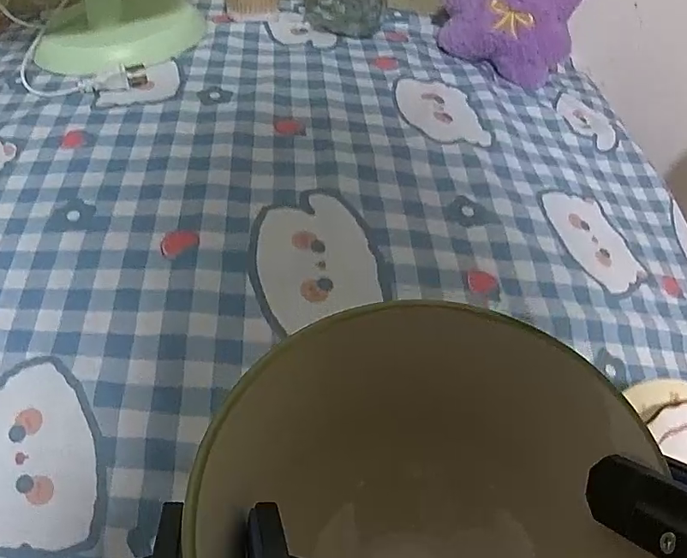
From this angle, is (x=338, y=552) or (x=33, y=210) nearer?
(x=338, y=552)

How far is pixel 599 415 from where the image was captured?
13.3cm

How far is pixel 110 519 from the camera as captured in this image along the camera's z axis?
197 millimetres

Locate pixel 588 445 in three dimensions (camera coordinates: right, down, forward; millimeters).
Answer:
(73, 43, 135)

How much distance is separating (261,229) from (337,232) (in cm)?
4.6

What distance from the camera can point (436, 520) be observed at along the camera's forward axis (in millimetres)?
147

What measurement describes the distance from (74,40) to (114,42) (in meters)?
0.042

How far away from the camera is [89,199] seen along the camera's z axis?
31.2 centimetres

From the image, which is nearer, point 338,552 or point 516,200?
point 338,552

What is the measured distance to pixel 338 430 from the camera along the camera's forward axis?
0.444 ft

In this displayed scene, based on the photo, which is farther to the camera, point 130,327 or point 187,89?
point 187,89

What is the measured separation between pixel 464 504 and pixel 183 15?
1.611 feet

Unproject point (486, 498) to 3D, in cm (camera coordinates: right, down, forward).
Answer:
(4.7, 6.4, 14.8)

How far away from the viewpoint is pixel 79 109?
0.374m

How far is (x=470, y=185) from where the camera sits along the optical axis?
1.256ft

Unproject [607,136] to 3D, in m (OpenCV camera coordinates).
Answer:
(0.270, -0.151, 0.471)

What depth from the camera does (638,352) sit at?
32.0cm

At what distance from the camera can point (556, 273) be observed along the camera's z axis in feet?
1.132

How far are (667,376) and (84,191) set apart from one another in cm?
41.5

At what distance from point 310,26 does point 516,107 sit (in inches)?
8.66

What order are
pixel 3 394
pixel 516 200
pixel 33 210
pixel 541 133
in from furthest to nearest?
pixel 541 133 > pixel 516 200 > pixel 33 210 > pixel 3 394

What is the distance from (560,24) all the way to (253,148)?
36.1 centimetres

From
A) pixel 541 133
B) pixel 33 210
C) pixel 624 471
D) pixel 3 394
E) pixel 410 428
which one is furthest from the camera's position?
pixel 541 133
